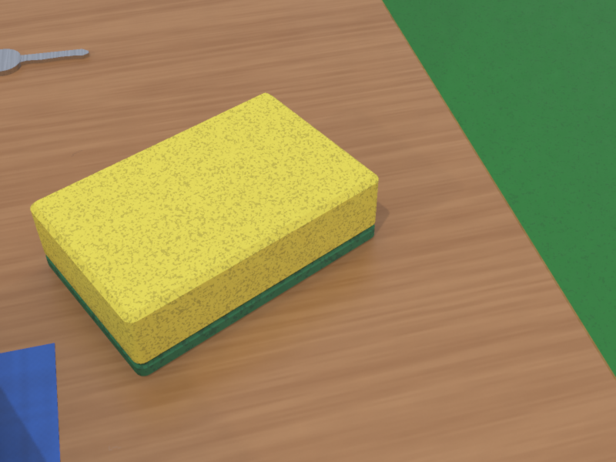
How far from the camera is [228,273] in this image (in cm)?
27.3

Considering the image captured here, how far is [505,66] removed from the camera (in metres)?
1.63

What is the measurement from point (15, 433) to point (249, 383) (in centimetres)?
7.5

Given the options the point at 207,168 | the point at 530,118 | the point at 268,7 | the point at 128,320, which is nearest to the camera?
the point at 128,320

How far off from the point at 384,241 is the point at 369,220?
0.01m

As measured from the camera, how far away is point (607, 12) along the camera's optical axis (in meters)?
1.77

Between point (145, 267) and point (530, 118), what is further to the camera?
point (530, 118)

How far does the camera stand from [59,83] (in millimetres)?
393

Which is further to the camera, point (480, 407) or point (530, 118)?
point (530, 118)

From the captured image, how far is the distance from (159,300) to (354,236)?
0.275 ft

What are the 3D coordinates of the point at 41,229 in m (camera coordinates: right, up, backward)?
(-0.092, 0.001, -0.290)

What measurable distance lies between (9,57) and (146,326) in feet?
0.67

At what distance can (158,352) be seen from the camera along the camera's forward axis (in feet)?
0.90

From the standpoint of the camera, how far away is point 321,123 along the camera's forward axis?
372mm

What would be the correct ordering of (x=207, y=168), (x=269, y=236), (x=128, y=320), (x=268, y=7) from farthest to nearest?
(x=268, y=7), (x=207, y=168), (x=269, y=236), (x=128, y=320)

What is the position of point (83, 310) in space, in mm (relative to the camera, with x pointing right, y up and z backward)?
(-80, -28, -297)

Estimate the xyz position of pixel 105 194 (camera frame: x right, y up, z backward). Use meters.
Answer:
(-0.071, 0.013, -0.294)

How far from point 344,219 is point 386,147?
70 mm

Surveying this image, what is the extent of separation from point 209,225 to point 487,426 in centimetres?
11.1

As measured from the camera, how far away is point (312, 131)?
1.044 feet

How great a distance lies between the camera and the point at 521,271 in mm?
310

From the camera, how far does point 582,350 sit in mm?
285
